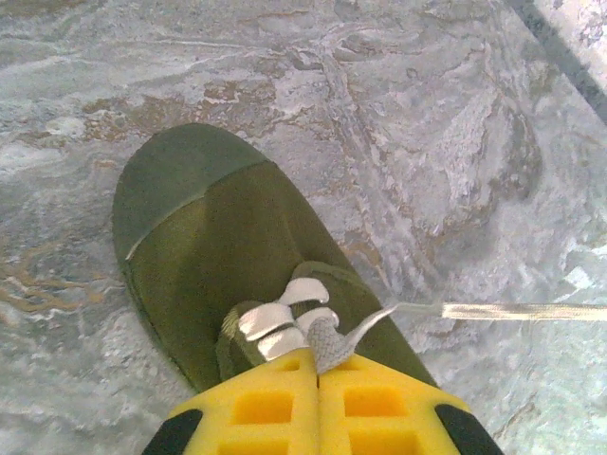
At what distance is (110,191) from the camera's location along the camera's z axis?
0.193 m

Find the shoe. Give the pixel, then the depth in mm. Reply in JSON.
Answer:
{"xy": [218, 237], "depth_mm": 167}

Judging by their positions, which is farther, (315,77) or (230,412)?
(315,77)

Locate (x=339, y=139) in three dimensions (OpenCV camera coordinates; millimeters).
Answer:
(22, -63, 267)

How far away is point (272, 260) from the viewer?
6.42 inches

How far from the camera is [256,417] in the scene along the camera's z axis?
7.3 centimetres

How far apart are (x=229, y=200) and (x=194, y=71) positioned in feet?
0.371

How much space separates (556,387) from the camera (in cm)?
27.6

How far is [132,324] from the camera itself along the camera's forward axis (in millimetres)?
178

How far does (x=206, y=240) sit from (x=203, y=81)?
0.123 m

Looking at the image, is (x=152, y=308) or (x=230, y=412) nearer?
(x=230, y=412)

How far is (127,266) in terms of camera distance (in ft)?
0.513

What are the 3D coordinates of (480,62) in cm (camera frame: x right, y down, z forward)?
(17.6, -16.9, 37.6)

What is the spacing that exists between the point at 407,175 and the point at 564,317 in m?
0.178

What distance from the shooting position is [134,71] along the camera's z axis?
0.721ft

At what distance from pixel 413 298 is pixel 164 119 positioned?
0.632ft

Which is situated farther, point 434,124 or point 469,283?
point 434,124

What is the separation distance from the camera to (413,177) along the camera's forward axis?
285mm
